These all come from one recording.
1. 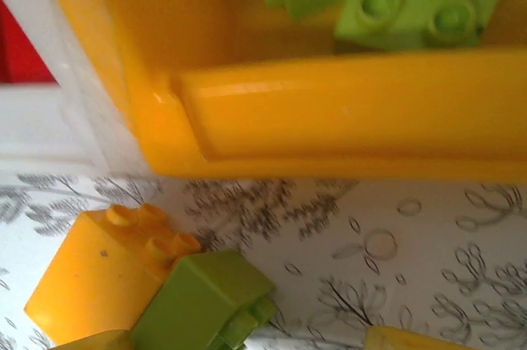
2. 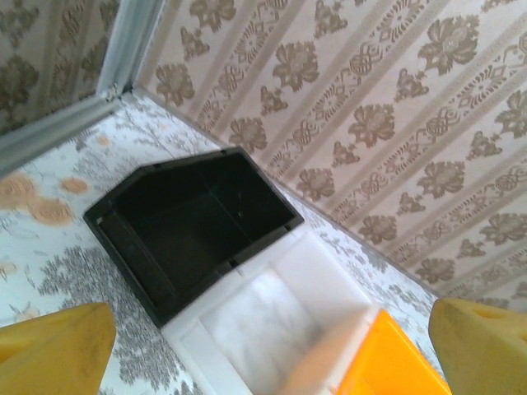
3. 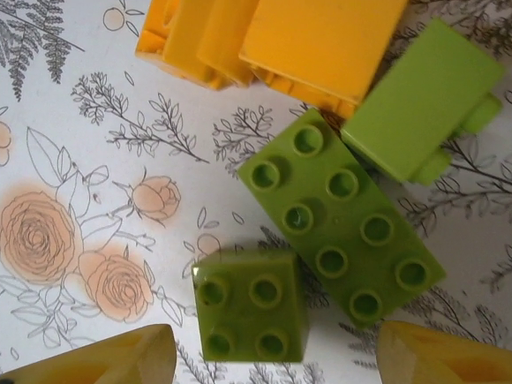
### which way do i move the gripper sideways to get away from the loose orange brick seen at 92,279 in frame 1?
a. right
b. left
a.

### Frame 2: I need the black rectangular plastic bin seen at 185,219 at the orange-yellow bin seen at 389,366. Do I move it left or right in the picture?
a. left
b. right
b.

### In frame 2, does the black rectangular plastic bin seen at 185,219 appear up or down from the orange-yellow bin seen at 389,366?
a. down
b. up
b.

